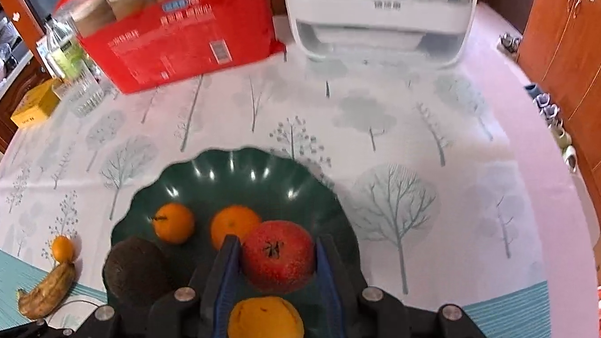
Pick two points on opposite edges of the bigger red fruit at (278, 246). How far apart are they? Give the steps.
Real size ≈ 3.2 cm
Edges: (278, 220), (278, 293)
Apparent size = 293 - 220 = 73 px
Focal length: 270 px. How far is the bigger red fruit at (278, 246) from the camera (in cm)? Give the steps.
Depth = focal length * real size / apparent size = 270 * 3.2 / 73 = 11.8 cm
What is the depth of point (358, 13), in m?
0.270
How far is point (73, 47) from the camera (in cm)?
42.8
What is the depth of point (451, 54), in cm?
30.5
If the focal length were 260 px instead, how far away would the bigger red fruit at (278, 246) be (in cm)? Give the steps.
Depth = focal length * real size / apparent size = 260 * 3.2 / 73 = 11.4 cm
